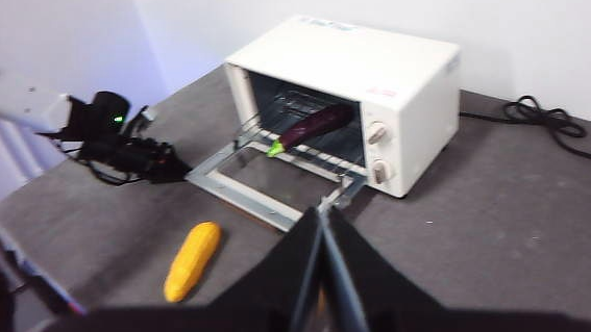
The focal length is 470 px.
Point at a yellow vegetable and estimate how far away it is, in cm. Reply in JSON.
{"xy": [193, 260], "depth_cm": 69.5}
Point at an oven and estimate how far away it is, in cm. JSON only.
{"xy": [399, 92], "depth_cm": 67.6}
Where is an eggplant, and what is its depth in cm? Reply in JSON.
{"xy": [316, 125], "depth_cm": 79.6}
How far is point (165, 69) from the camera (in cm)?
173.0
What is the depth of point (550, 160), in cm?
81.6
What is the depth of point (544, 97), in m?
0.910
